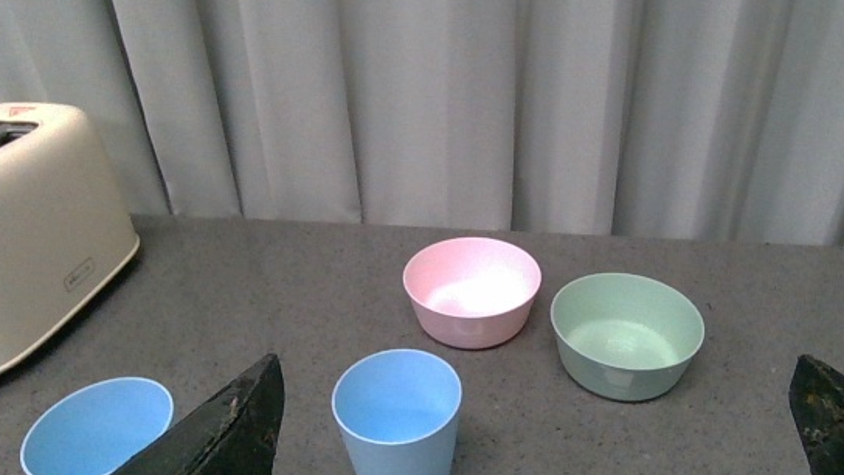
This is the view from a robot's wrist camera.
[request] which way in the cam pic up or down so the jaws face the outer cup at (396, 402)
[reply] down
[request] How far left or right should I steer the arm to line up with the outer cup at (396, 402) in centimetres? Just the number. Use signs: + is right.
[reply] -6
[request] How far ahead of the fingertips, along the gripper's axis, is the outer cup at (396, 402) in centimetres? Just the number.
[reply] 22
